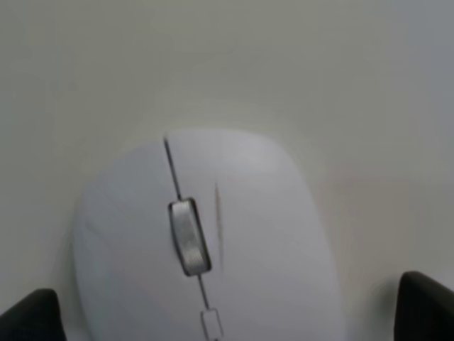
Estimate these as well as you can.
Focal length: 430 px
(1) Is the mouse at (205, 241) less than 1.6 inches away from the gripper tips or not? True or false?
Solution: true
